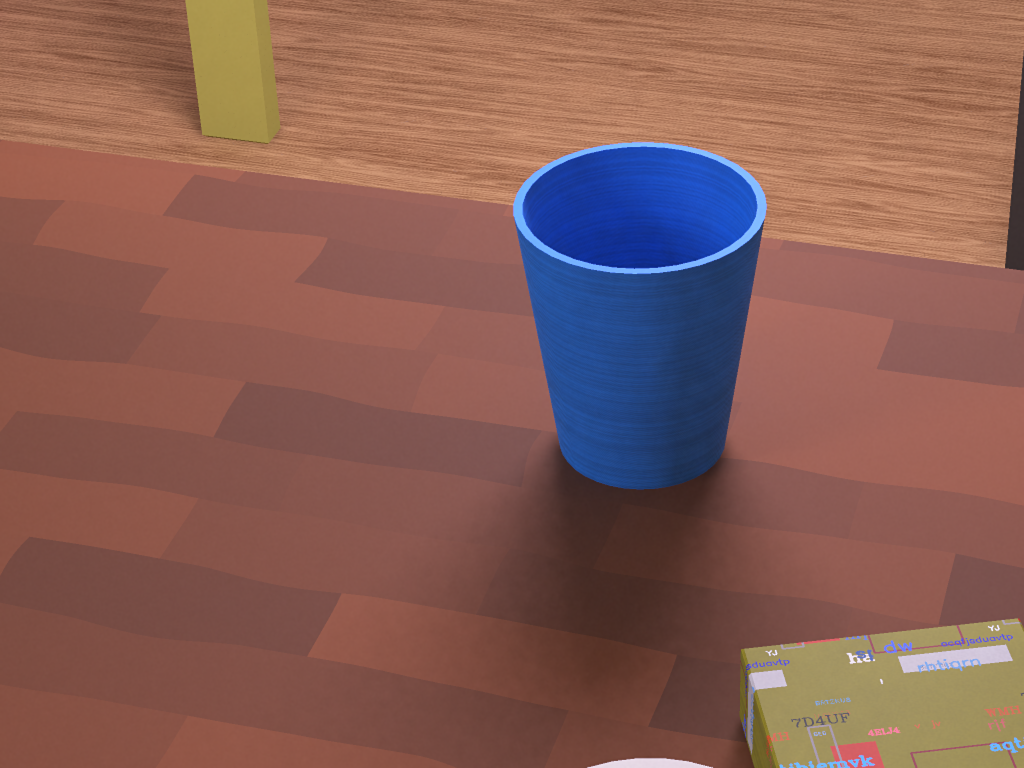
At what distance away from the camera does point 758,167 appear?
9.434ft

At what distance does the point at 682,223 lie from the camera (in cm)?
87.9

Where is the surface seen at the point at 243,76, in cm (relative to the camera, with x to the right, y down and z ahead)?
(-31.0, -35.5, 291.4)

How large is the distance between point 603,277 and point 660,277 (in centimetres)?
1.8

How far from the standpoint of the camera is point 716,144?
2922 millimetres

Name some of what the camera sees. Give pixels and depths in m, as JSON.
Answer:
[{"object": "cup", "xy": [644, 326], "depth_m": 0.819}]

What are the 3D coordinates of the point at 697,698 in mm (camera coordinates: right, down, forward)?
(58, 97, 782)

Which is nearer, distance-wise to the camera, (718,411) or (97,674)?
(97,674)

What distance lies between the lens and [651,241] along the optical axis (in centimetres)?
88.6

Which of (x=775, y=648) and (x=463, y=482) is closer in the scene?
(x=775, y=648)

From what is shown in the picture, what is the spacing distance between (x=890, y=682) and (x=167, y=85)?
8.048 feet

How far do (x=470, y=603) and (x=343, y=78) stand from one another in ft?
7.60

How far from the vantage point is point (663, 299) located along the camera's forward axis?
0.81 meters

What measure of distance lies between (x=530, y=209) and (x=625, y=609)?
140mm

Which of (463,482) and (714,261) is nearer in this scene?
(714,261)

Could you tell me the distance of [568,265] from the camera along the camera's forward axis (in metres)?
0.81

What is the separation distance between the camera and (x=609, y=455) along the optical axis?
0.86 metres

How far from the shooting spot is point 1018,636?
2.481 feet
